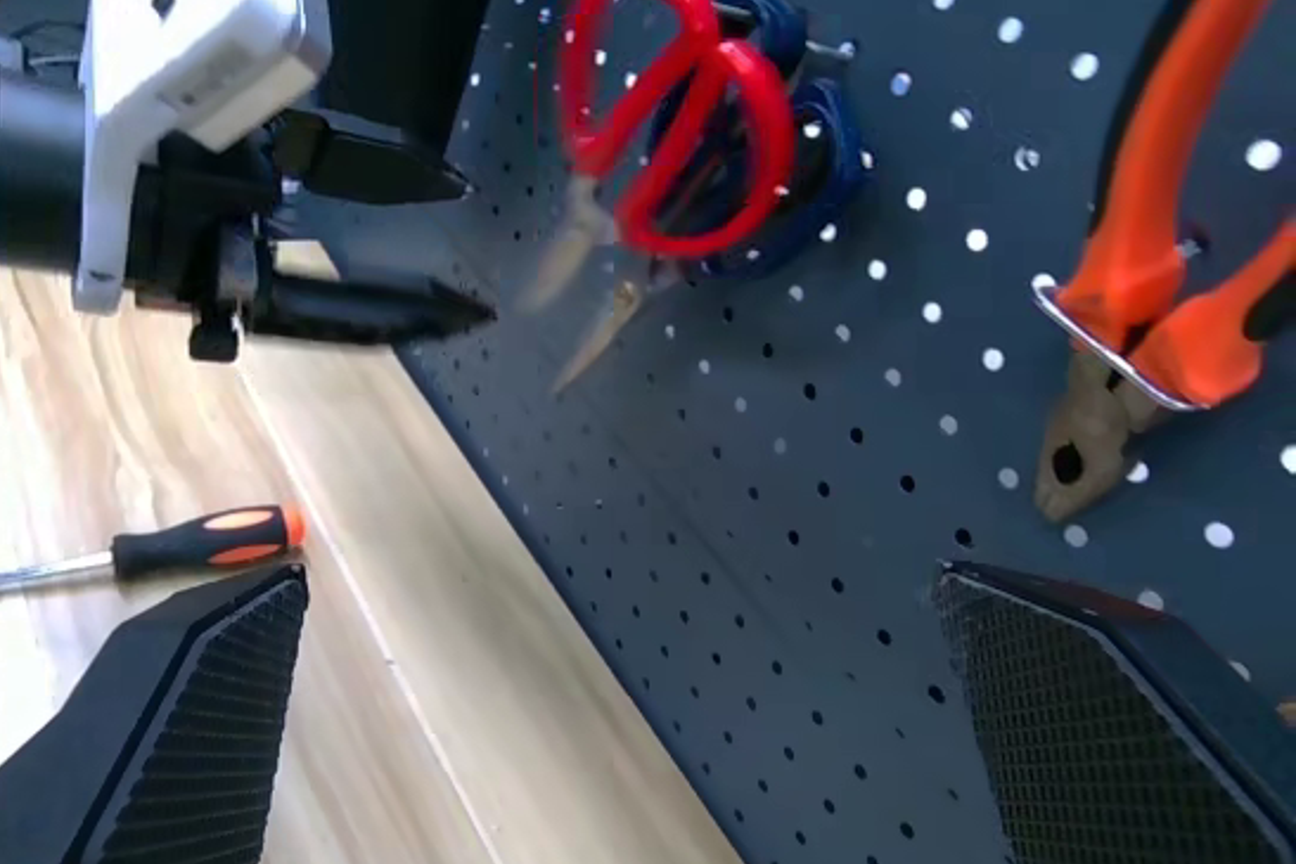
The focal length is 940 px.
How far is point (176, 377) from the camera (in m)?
0.535
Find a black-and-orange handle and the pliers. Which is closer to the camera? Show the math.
Black-and-orange handle: at (245, 536), depth ≈ 43.2 cm
Pliers: at (1157, 358), depth ≈ 19.6 cm
Comparison: 19.6 < 43.2
Closer: pliers
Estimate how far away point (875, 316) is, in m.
0.285
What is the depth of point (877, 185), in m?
0.276
